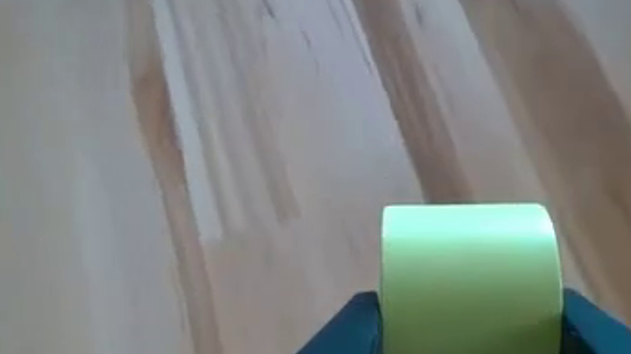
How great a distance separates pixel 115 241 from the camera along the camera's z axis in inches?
9.72

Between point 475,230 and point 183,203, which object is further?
point 183,203

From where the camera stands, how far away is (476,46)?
25.1 centimetres

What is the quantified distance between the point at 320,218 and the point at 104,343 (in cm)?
9.2

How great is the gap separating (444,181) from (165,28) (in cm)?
14.9

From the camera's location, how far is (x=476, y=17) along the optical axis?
257mm

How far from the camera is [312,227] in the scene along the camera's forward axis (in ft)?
0.762

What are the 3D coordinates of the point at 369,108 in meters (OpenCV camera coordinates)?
(0.023, -0.028, 0.249)

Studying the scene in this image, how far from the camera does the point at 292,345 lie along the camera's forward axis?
214mm

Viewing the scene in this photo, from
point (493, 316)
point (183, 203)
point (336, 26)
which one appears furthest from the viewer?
point (336, 26)

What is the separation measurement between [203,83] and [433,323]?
203 millimetres

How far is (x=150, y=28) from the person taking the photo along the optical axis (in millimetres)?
289

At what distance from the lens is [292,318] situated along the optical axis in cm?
21.9

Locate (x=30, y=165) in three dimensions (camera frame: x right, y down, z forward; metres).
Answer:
(-0.119, -0.004, 0.270)

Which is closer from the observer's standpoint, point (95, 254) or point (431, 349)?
point (431, 349)

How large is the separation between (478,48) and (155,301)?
0.547 feet

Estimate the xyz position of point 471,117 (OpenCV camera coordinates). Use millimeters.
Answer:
(64, -24, 238)

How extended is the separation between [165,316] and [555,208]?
0.502 ft

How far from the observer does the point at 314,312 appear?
218mm

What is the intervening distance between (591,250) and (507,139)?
0.055 meters

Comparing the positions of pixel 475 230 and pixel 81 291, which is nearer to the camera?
pixel 475 230

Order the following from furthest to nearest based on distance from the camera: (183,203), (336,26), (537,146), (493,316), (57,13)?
(57,13)
(336,26)
(183,203)
(537,146)
(493,316)

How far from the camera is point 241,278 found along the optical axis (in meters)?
0.229
